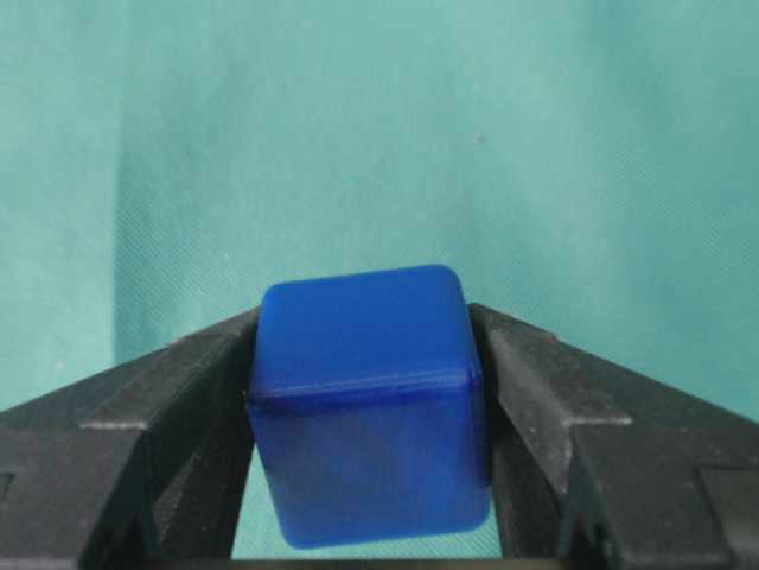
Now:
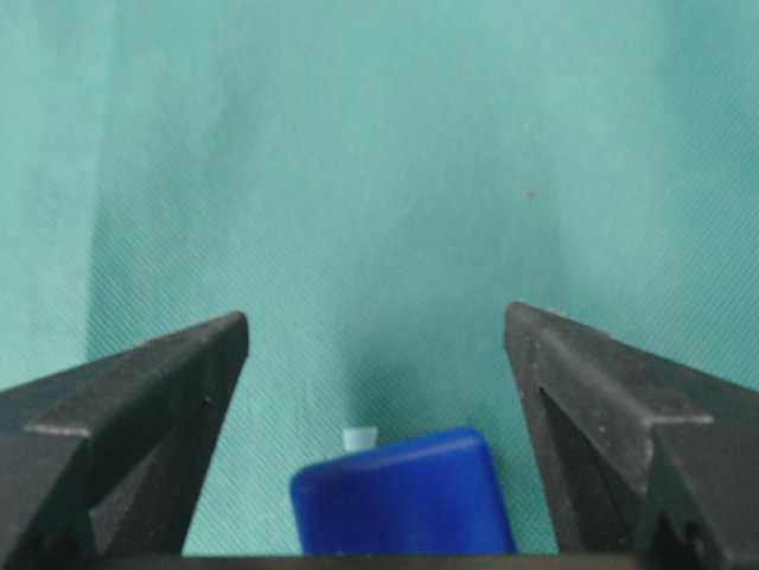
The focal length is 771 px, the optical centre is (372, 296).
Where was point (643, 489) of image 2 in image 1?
on the gripper
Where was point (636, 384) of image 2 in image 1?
on the gripper
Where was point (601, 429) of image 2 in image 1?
on the gripper
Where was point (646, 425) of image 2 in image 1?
on the gripper
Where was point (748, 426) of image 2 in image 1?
on the gripper
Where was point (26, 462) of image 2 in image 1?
on the gripper
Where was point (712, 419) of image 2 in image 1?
on the gripper
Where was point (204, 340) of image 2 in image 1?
on the gripper
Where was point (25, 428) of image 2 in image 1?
on the gripper
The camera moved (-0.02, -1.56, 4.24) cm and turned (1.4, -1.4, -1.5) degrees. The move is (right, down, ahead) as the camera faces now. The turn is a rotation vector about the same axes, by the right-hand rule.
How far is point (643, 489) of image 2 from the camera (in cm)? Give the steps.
Match in image 1: it moves with the camera, so can't triangulate
Depth by eye ≈ 9.1 cm
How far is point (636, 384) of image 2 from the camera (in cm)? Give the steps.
Match in image 1: it moves with the camera, so can't triangulate
Depth by eye ≈ 10.1 cm
